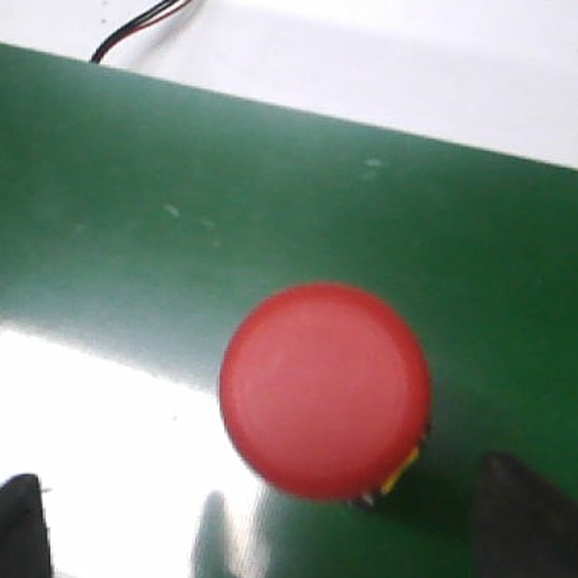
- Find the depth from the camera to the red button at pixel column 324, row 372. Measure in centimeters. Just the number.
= 10.9
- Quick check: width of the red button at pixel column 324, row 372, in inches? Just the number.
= 1.2
